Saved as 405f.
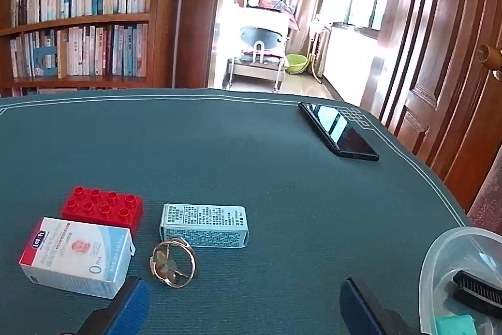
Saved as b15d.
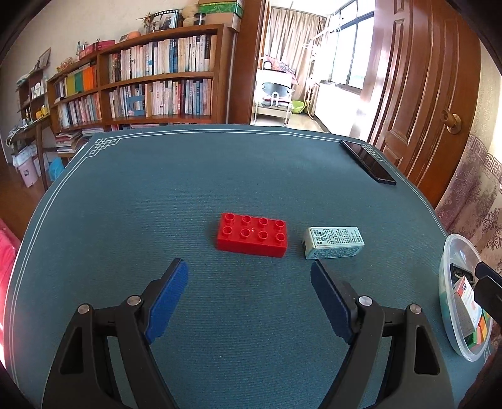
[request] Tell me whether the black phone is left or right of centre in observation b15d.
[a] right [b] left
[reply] [a]
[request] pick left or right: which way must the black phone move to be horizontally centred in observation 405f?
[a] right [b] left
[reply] [b]
